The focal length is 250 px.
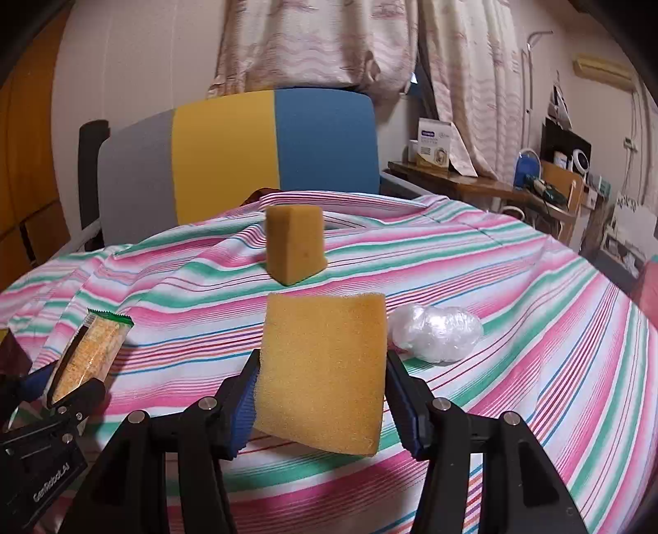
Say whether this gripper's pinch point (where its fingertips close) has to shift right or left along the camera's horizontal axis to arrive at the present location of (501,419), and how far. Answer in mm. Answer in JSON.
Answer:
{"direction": "right", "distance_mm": 59}

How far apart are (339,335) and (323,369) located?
16 millimetres

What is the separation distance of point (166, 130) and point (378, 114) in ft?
3.119

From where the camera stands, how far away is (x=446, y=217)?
1.693ft

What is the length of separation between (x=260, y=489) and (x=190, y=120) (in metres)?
0.987

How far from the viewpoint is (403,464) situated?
0.369ft

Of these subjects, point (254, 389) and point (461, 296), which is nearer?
point (254, 389)

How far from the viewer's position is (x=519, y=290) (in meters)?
0.251

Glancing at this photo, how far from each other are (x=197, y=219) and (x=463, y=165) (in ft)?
3.733

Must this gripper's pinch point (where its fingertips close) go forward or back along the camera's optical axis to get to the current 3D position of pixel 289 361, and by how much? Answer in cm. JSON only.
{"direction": "back", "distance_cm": 2.5}

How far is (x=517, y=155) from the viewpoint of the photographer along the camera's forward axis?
108.9 centimetres

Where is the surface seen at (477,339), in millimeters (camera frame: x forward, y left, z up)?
(165, -119, -40)

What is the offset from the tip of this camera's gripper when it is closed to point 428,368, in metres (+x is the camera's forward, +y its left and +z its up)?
(0.043, -0.078, -0.025)

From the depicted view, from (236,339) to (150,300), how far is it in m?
0.102

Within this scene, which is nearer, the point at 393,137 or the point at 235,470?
the point at 235,470

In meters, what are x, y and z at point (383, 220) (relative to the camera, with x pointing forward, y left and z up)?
(0.512, -0.128, 0.141)

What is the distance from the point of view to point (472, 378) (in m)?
0.159

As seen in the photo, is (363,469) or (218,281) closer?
(363,469)

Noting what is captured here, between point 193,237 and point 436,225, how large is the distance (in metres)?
0.414

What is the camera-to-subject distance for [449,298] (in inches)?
9.56

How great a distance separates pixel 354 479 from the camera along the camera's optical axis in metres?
0.107

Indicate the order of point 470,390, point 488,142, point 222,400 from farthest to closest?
point 488,142 > point 470,390 > point 222,400

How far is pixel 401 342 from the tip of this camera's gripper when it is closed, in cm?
7.1

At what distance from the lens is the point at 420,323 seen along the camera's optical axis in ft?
0.552

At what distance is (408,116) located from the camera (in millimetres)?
1024

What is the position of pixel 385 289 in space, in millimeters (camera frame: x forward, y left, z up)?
(258, -65, -3)

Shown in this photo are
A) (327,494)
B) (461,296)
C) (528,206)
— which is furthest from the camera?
(528,206)
